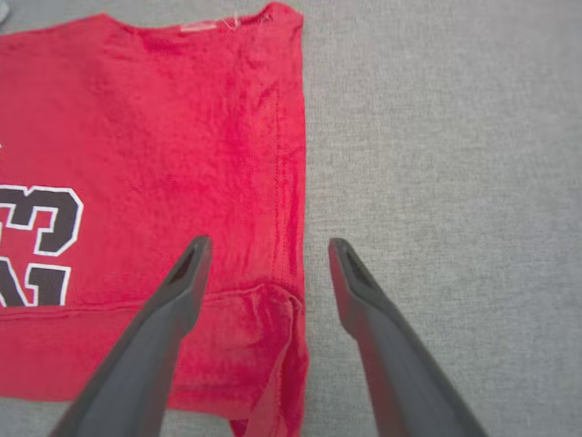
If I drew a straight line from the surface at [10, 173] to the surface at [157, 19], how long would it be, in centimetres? roughly 16.0 cm
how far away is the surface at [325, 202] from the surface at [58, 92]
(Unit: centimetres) roughly 20.7 cm
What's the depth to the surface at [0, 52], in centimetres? roughly 20.6 cm
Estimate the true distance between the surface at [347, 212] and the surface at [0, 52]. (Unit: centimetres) roughly 29.8 cm
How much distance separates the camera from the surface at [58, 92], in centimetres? roughly 19.5 cm
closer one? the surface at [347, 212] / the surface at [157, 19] the surface at [347, 212]
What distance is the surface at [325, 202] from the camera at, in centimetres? roughly 17.4 cm
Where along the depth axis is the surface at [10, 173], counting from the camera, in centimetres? roughly 18.1 cm
